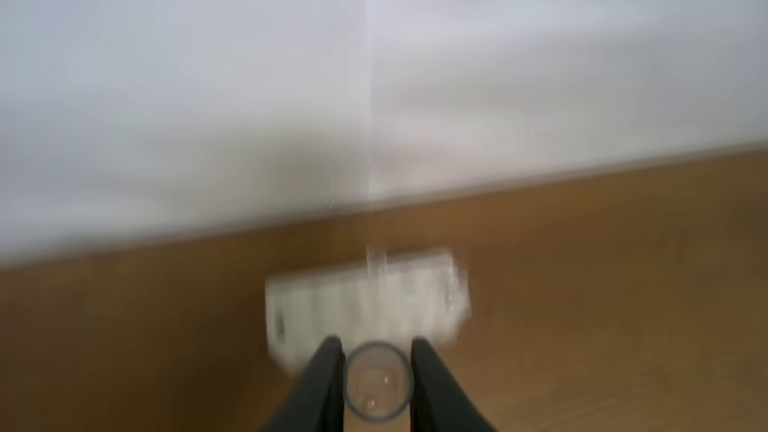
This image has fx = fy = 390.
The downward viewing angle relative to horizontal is 58°.
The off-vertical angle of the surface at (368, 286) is 82°.
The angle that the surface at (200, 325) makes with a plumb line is 90°.
